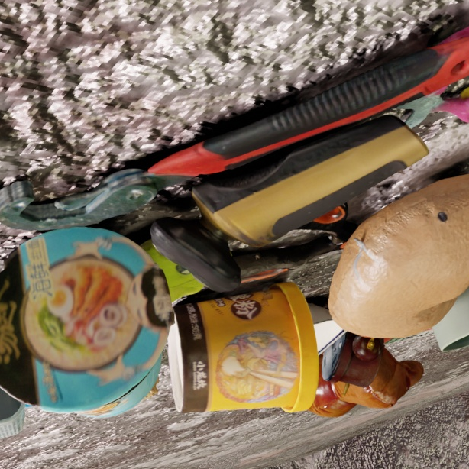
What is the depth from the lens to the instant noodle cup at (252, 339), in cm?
62.9
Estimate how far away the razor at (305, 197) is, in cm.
41.1
